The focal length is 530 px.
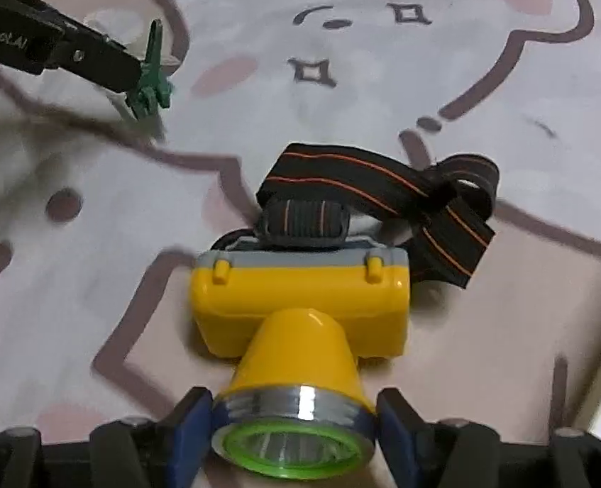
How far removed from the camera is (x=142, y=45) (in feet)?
1.119

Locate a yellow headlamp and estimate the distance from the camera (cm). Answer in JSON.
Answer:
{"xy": [301, 301], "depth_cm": 15.5}

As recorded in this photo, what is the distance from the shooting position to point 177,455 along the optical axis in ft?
0.319

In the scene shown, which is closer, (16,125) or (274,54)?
(16,125)

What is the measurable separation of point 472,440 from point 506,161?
214 mm

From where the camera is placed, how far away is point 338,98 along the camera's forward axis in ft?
0.983

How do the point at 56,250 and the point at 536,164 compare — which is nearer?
the point at 56,250

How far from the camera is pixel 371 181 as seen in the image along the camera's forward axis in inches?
7.03

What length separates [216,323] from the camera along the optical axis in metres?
0.161

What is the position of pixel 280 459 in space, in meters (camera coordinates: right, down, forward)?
(-0.006, 0.062, 0.143)

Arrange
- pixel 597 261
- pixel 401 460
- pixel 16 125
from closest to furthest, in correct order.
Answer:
pixel 401 460 < pixel 597 261 < pixel 16 125

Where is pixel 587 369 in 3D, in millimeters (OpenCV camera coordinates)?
(126, 53, 202)

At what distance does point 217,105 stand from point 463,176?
17.1 cm

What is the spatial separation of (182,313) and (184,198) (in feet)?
0.210

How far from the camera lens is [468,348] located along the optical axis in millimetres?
209

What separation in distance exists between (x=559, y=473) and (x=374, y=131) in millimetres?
233

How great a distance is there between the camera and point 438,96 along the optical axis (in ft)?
0.979

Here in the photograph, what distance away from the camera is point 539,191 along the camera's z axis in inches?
10.16
